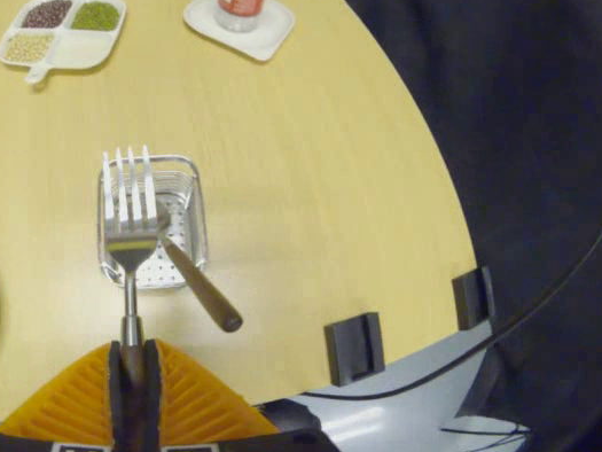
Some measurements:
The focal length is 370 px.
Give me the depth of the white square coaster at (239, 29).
40.7 centimetres.
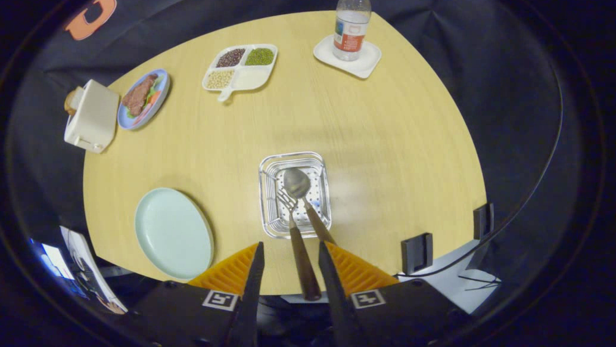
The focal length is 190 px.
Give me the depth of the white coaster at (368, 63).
33.2 centimetres.
